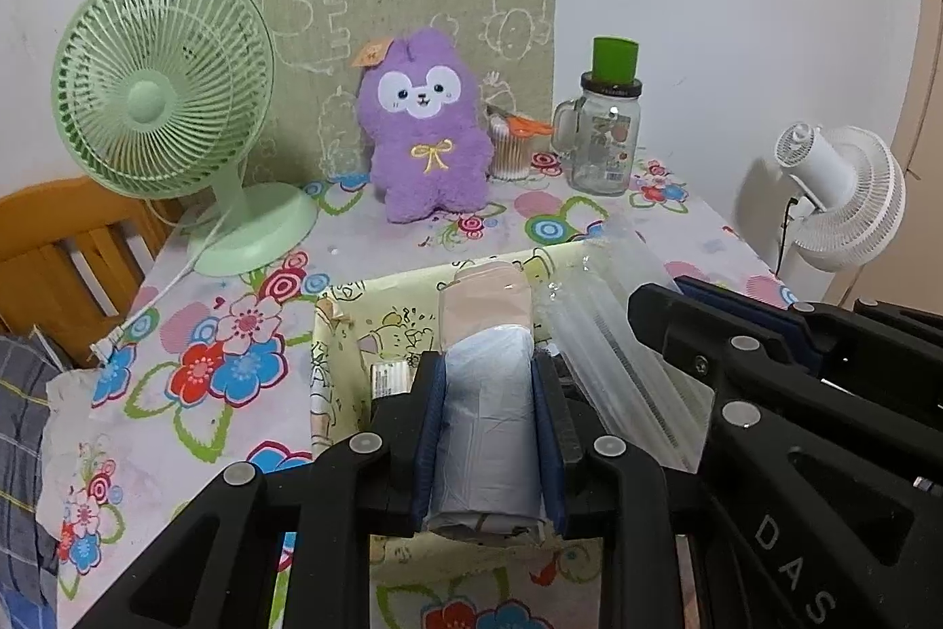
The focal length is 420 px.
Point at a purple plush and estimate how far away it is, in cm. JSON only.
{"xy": [418, 99], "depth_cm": 41.8}
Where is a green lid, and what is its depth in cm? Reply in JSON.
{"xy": [614, 56], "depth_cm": 39.9}
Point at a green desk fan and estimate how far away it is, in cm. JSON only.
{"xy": [162, 83], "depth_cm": 22.5}
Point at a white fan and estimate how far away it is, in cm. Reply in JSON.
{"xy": [822, 170], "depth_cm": 50.8}
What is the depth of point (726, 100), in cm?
60.2
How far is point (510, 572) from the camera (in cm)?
18.6
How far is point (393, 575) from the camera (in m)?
0.125
